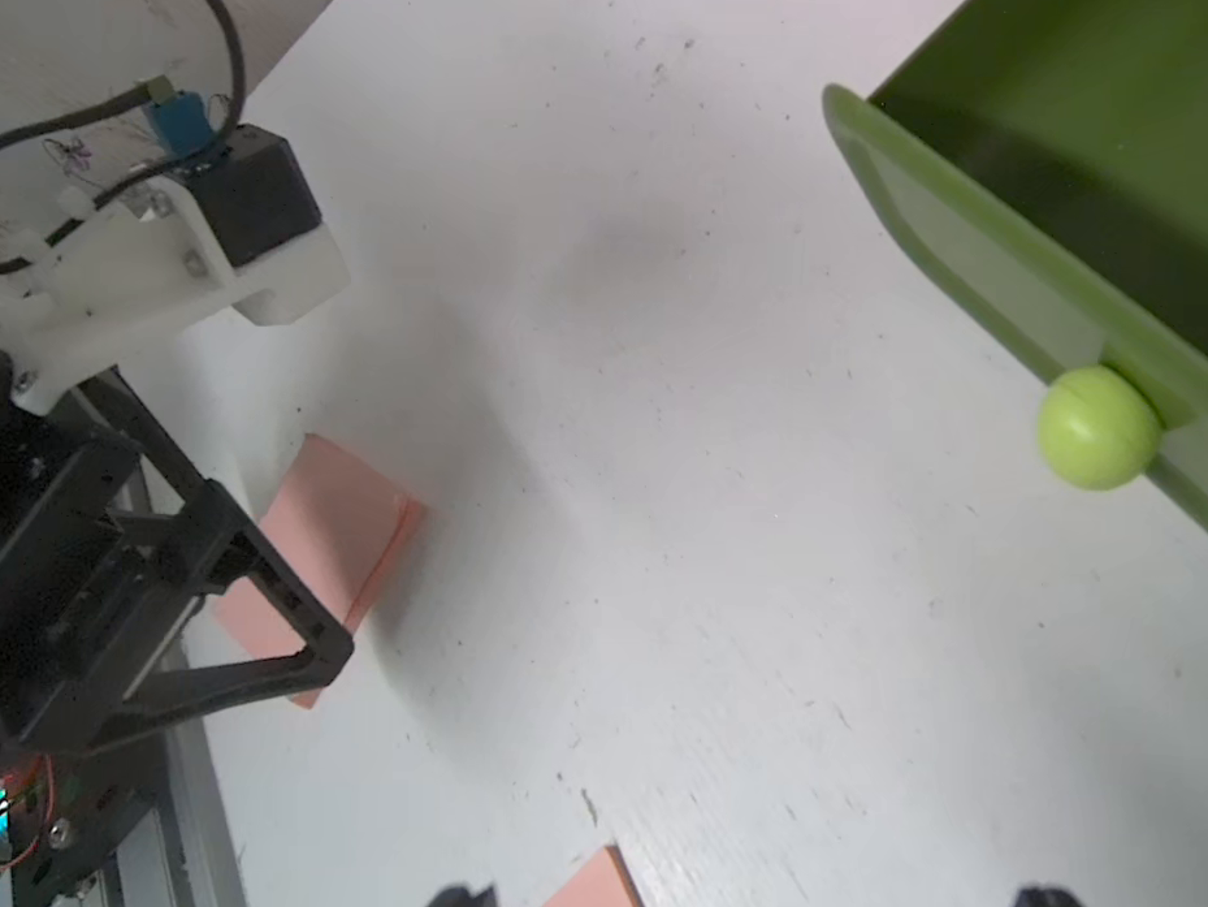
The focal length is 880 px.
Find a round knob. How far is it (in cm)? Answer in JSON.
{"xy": [1103, 427], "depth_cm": 17.0}
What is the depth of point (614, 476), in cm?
28.1
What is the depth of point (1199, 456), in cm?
16.6
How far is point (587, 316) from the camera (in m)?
0.32
